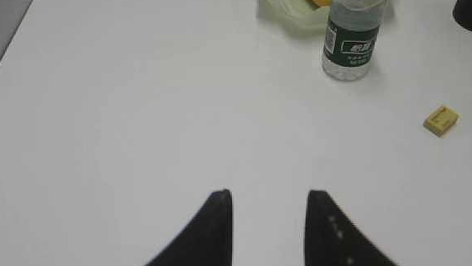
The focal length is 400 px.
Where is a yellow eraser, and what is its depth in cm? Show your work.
Location: (444, 117)
Opposite edges: (433, 112), (448, 127)
Size in the image = √((448 - 433)² + (127 - 112)²) = 21 px
Physical size ≈ 2.2 cm
Depth = focal length · physical size / size in the image = 400 · 2.2 / 21 = 41.9 cm
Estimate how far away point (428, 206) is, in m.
0.381
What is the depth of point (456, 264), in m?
0.345
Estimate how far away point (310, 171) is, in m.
0.407
